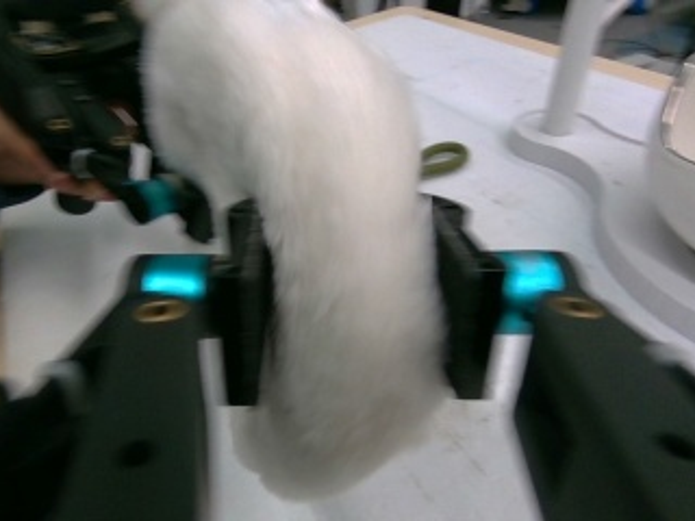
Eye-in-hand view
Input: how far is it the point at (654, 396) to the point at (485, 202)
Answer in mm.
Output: 257 mm
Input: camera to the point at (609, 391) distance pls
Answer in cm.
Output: 6.1 cm
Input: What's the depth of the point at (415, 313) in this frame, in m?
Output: 0.096 m
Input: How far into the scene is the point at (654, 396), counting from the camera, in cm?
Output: 6.1 cm
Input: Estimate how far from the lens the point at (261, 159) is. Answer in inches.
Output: 3.7 in
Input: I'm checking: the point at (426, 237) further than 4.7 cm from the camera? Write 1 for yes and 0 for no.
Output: 1
